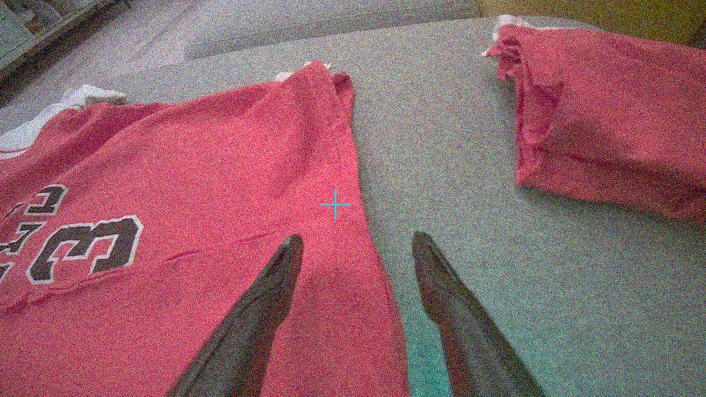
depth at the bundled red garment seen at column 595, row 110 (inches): 4.4
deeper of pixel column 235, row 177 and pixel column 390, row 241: pixel column 235, row 177
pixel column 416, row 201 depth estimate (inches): 6.0
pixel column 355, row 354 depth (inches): 4.3
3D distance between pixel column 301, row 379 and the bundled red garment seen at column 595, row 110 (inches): 6.6
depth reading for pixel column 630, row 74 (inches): 5.1
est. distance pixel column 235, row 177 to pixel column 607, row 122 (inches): 7.6
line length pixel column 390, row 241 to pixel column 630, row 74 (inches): 5.8
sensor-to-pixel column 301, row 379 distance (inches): 4.3
